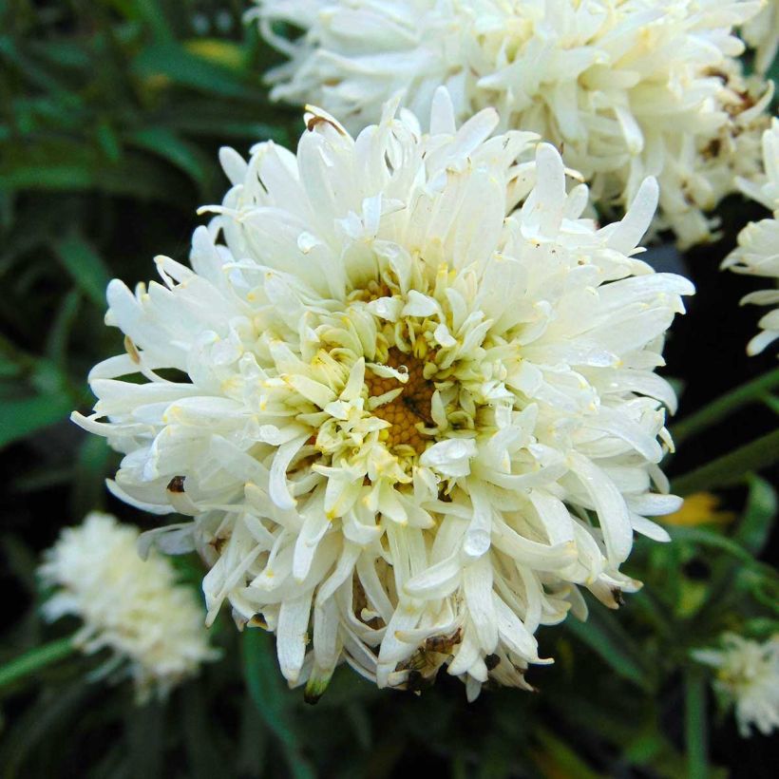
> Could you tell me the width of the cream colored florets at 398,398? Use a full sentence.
The physical width of the cream colored florets at 398,398 comes out to 80 millimetres.
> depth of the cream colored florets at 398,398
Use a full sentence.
The camera sees the cream colored florets at 398,398 at a depth of 183 millimetres.
